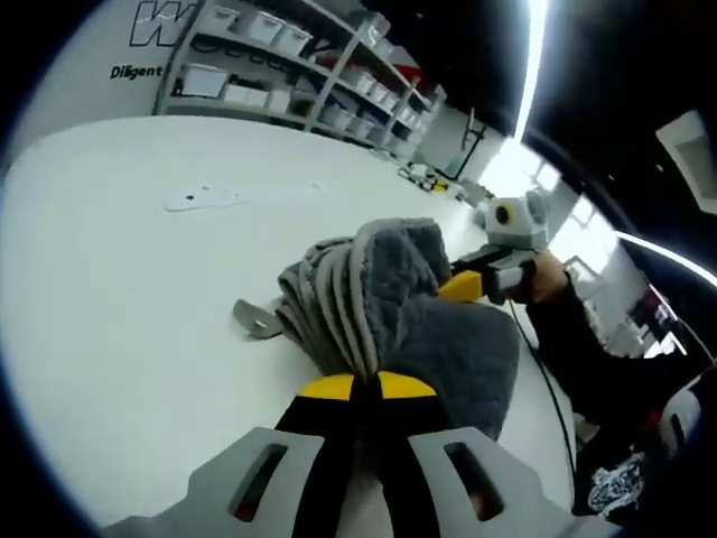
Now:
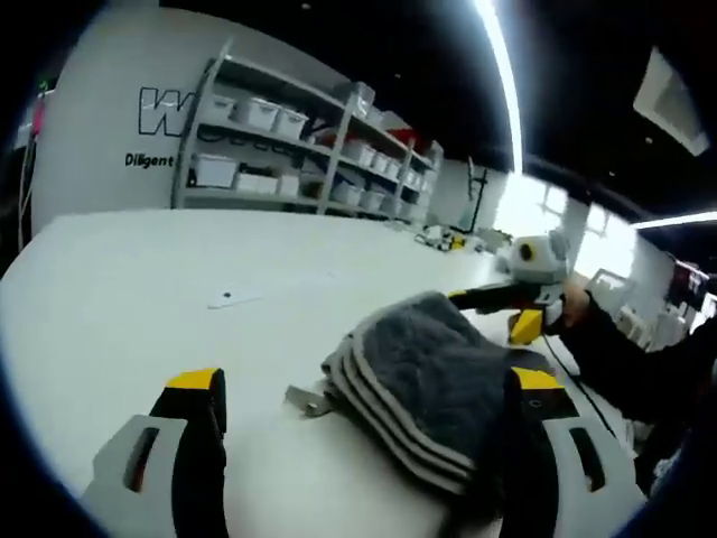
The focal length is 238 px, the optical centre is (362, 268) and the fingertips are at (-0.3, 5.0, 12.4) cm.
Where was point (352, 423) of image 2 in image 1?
[303, 350]
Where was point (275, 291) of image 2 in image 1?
[242, 198]
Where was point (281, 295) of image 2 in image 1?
[248, 202]
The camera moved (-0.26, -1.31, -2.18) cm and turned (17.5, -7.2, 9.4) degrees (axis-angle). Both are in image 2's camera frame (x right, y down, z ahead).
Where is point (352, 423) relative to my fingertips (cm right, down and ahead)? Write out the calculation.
Match in image 1: (303, 350)
Lens distortion: too large to triangulate
Depth ~ 15.3 cm
Right of the camera ~ -0.8 cm
Down from the camera ~ 11.7 cm
From the fingertips = (right, down, depth) - fingertips = (-0.8, 11.7, 15.3) - (-0.3, 5.0, 12.4) = (-0.5, 6.7, 2.9) cm
Between the fingers? no
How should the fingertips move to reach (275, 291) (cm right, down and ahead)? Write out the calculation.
Match in image 1: (242, 198)
Lens distortion: too large to triangulate
Depth ~ 31.4 cm
Right of the camera ~ -12.2 cm
Down from the camera ~ 3.3 cm
From the fingertips = (right, down, depth) - fingertips = (-12.2, 3.3, 31.4) - (-0.3, 5.0, 12.4) = (-11.9, -1.7, 19.0) cm
Between the fingers? no
